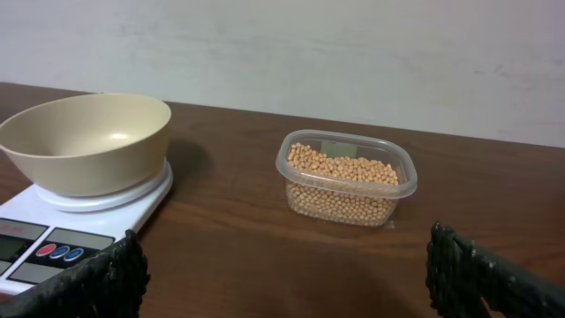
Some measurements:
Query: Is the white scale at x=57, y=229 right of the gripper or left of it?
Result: left
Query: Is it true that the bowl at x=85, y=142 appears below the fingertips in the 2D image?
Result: no
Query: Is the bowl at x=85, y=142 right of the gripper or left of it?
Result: left
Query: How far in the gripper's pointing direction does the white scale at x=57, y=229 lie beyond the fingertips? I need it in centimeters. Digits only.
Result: 15.5
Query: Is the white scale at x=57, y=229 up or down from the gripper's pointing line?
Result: down
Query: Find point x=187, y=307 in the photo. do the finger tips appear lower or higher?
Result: higher
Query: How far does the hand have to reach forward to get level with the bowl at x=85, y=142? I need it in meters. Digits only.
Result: 0.276
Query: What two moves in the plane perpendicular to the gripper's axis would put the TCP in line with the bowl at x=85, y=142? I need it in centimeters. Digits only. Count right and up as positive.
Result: -26.0, -6.7
